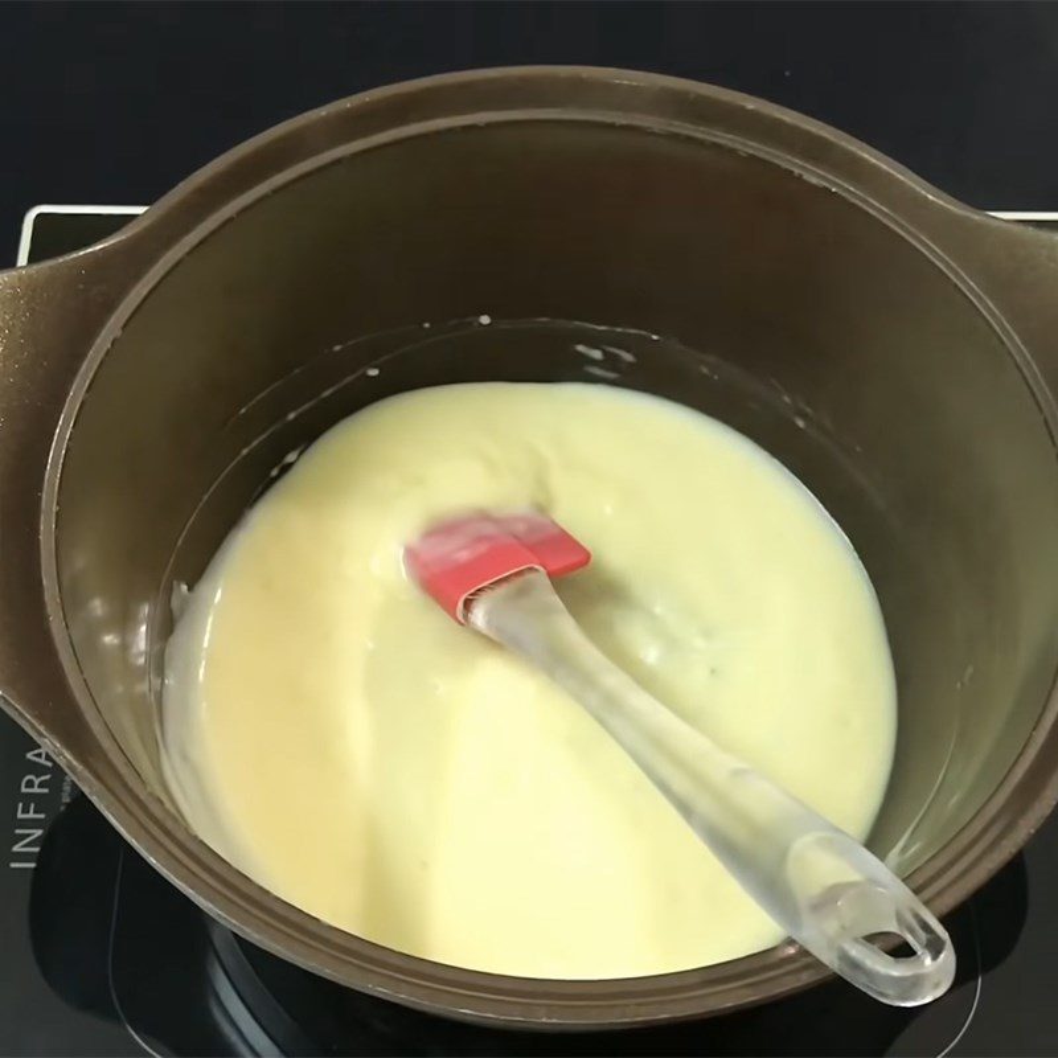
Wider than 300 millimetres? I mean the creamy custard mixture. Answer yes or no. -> No.
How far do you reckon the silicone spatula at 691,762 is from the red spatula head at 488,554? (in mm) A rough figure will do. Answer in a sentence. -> The Euclidean distance from the silicone spatula at 691,762 to the red spatula head at 488,554 measures 103 millimetres.
